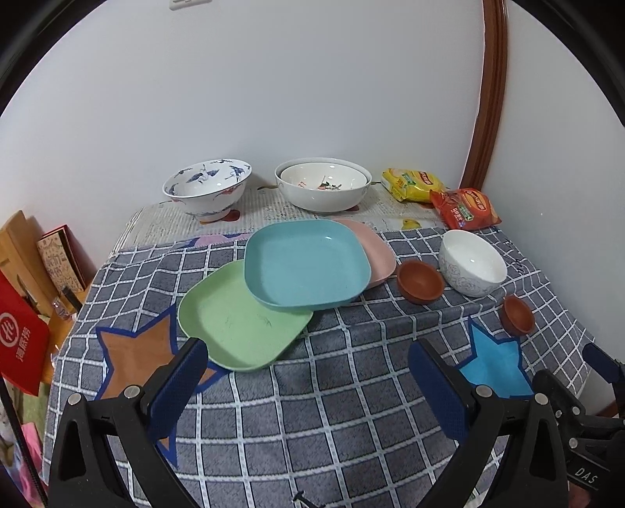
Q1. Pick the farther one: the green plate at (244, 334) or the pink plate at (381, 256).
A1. The pink plate.

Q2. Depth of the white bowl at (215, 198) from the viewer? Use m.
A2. 0.371 metres.

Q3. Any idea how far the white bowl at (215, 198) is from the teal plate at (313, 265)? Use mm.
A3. 211 millimetres.

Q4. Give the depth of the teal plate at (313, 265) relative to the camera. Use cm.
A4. 30.3 centimetres.

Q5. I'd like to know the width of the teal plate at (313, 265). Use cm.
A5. 14.3 centimetres.

